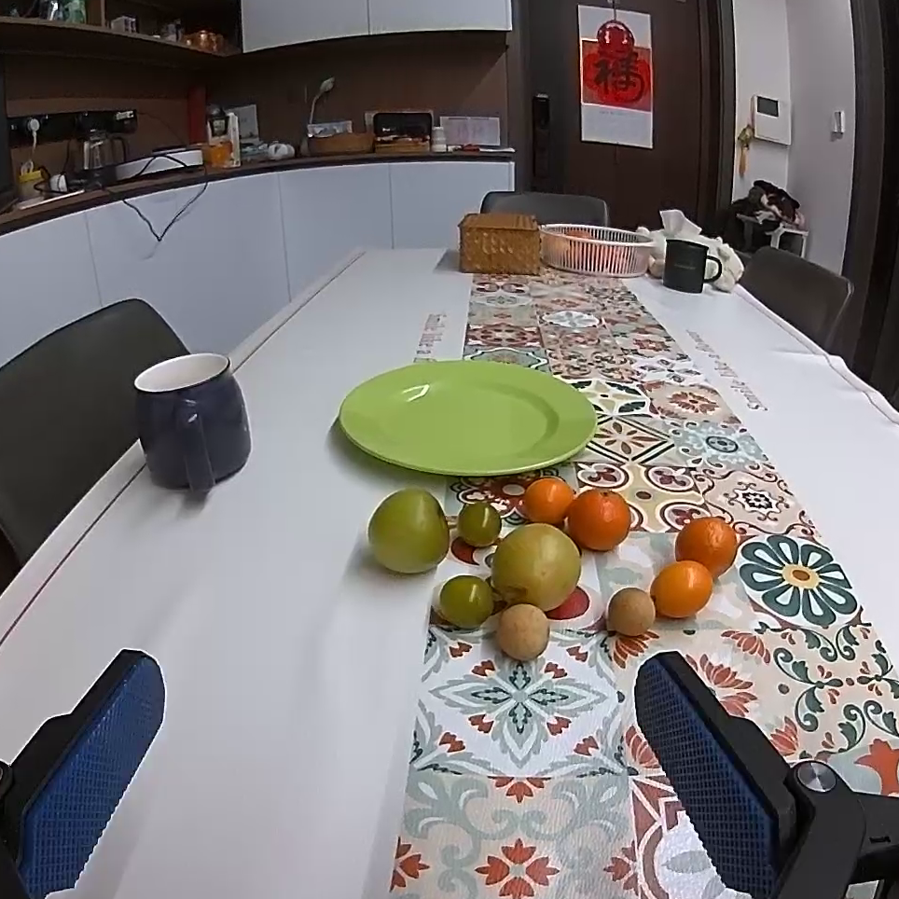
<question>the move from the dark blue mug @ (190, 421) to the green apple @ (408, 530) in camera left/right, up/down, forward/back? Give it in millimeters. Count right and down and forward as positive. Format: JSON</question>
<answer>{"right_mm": 150, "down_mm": 71, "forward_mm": -62}</answer>
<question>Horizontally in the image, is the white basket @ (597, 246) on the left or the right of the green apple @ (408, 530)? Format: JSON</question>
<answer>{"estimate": "right"}</answer>
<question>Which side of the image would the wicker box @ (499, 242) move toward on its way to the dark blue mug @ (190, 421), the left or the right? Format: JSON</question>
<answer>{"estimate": "left"}</answer>
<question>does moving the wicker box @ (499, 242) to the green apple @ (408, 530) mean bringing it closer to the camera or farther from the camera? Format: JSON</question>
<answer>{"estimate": "closer"}</answer>
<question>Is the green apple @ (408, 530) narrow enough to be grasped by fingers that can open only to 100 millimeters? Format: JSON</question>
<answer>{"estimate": true}</answer>
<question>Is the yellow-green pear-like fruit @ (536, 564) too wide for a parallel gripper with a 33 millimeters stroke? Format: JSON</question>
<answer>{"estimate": true}</answer>
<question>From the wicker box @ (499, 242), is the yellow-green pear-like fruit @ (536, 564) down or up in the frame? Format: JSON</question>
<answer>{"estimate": "down"}</answer>
